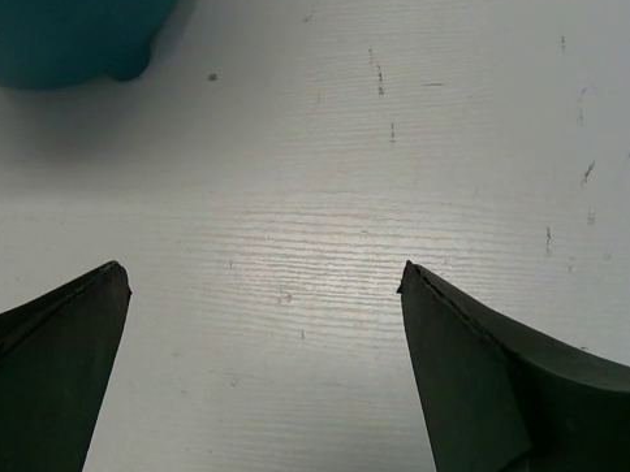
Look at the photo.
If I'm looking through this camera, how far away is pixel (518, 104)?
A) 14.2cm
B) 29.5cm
B
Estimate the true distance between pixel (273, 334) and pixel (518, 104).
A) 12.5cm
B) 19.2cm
B
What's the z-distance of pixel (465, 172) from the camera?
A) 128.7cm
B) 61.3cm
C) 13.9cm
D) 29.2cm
D
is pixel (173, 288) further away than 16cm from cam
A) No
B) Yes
B
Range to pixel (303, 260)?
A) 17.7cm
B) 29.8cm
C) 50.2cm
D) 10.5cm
B
